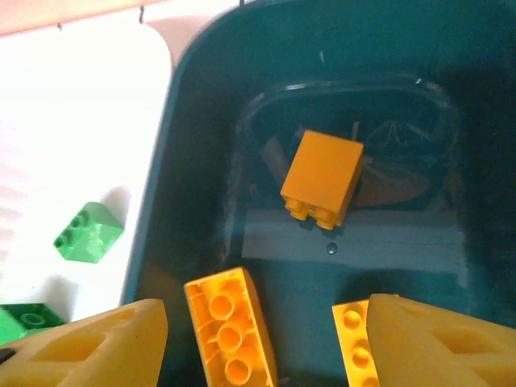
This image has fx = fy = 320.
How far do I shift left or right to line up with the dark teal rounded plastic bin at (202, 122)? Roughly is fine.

left by 0.03 m

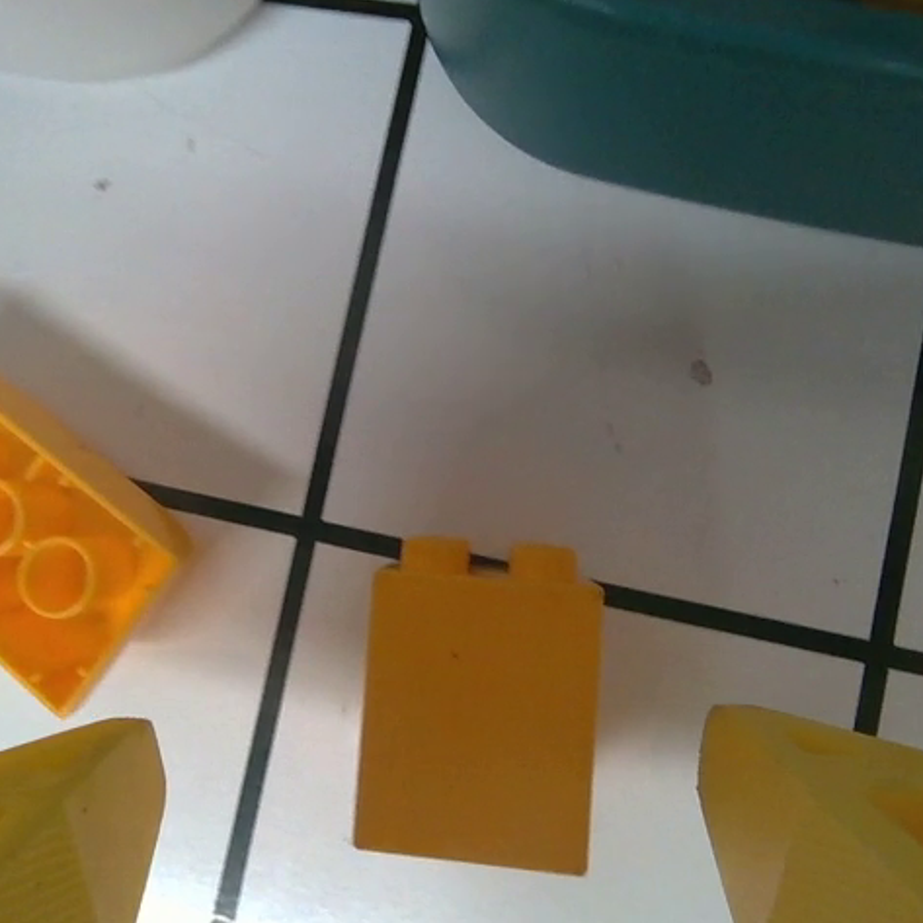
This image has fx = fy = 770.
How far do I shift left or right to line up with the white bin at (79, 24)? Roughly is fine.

left by 0.06 m

